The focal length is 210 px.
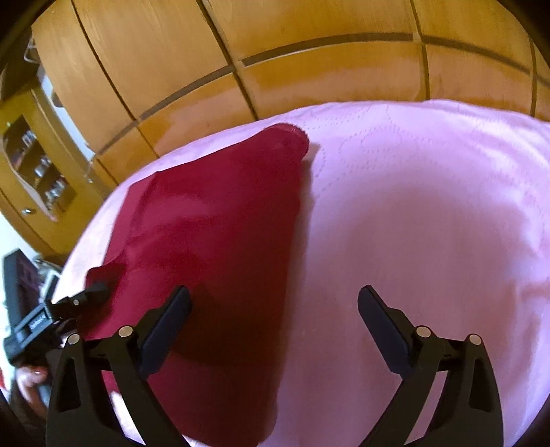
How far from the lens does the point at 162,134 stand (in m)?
0.537

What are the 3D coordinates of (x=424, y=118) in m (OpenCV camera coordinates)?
(0.227, -0.166, 0.231)

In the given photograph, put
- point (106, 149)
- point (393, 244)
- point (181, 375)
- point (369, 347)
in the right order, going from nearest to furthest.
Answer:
1. point (181, 375)
2. point (369, 347)
3. point (393, 244)
4. point (106, 149)

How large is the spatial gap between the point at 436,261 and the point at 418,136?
0.181m

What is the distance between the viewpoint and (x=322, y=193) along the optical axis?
206 millimetres

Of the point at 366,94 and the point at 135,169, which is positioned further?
the point at 135,169

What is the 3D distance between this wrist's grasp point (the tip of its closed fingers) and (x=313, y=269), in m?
0.040

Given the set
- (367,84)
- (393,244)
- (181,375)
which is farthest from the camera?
(367,84)

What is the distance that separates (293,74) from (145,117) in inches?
17.68

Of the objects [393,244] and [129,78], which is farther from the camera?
[129,78]

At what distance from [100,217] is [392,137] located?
2.078 ft

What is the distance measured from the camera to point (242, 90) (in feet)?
1.340

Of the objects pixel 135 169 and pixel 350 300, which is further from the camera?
pixel 135 169

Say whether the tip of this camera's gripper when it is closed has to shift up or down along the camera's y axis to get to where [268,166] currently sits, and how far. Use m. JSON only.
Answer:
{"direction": "up", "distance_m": 0.094}

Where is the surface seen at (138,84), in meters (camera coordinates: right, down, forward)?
(-0.386, -0.403, 0.401)

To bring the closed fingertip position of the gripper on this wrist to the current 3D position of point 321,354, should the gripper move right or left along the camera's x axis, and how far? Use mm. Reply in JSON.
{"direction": "right", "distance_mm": 28}

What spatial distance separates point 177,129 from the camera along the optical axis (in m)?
0.520

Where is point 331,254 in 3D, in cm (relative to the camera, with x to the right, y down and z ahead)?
(4.4, 2.1, 16.2)

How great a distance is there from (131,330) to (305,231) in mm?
151

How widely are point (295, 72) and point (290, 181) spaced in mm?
328

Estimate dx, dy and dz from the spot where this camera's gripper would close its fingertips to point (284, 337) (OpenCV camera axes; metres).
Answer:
(0.005, 0.038, 0.000)

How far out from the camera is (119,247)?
0.176m

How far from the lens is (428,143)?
19.9cm

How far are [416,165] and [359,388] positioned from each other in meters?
0.214

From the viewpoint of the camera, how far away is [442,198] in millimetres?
153

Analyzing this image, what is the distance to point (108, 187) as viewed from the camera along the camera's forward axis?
811mm

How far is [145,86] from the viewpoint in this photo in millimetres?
407
